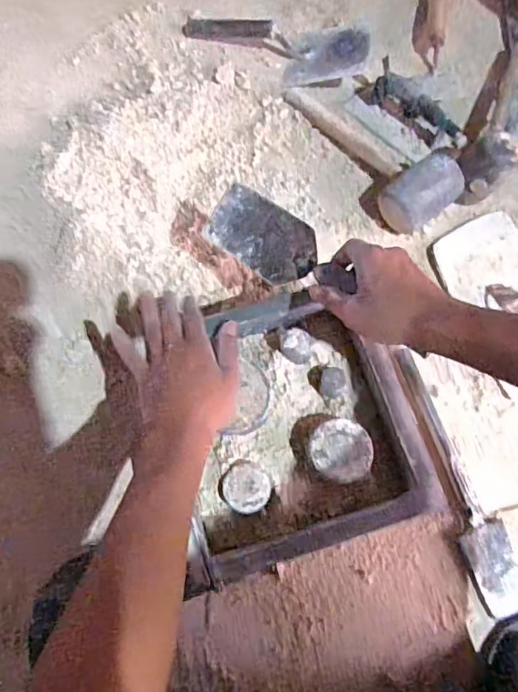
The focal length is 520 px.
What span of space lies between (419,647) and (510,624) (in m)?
0.10

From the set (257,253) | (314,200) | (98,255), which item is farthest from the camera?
(314,200)

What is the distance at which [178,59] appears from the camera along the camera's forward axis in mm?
773

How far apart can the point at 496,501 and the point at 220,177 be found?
0.54 meters

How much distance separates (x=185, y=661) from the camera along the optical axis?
0.54 m

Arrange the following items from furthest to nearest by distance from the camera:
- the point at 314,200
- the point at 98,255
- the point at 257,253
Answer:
1. the point at 314,200
2. the point at 98,255
3. the point at 257,253

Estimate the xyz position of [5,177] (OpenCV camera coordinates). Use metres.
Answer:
(-0.337, -0.224, 0.692)

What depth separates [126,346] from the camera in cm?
50.5

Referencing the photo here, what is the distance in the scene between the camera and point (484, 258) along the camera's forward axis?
0.68 meters

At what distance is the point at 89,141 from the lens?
0.69 metres

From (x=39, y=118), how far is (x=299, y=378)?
535mm

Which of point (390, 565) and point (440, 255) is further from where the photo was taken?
point (440, 255)

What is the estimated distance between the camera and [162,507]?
1.224 ft

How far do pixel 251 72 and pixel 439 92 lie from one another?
0.27m

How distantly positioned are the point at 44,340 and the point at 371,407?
39.4 centimetres

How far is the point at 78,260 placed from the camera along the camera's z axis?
615 mm

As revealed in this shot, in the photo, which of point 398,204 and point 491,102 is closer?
point 398,204

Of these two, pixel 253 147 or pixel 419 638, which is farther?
pixel 253 147

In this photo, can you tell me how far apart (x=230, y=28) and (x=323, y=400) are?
602mm

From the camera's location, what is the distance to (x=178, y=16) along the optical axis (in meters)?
0.79

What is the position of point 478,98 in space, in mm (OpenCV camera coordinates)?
(317, -357, 752)

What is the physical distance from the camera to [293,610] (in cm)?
55.6

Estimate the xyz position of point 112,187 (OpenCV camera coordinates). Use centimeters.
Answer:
(-19.4, -20.8, 68.6)
